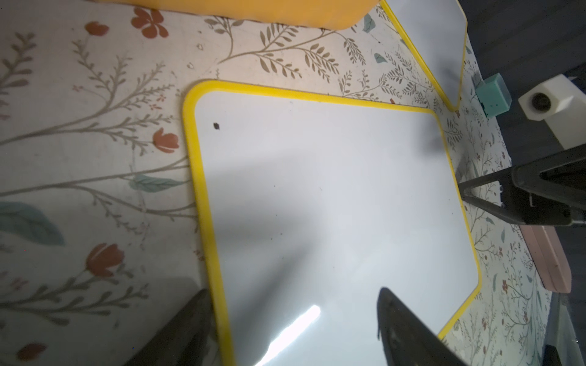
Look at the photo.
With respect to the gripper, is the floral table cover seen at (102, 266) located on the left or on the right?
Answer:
Left
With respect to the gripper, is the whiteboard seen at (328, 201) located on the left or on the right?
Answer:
Right
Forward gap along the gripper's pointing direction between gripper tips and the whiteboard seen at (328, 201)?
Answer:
About 6.4 cm
